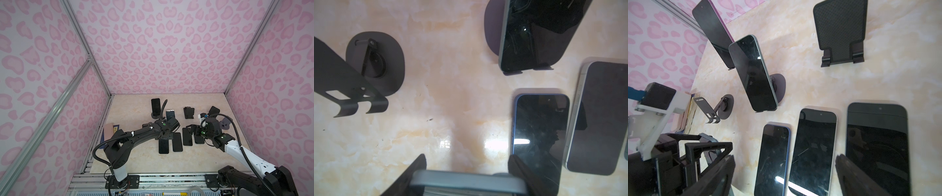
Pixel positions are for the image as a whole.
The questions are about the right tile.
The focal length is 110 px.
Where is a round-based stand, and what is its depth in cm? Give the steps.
Location: (780, 84)
Edges: (776, 73), (783, 97)
Size in pixels = √((783 - 776)² + (97 - 73)²) = 25 px
Actual size ≈ 6.8 cm
Depth = focal length × actual size / size in pixels = 110 × 6.8 / 25 = 29.9 cm
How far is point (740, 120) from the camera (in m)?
0.324
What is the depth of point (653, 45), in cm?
52.9
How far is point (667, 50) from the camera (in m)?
0.569
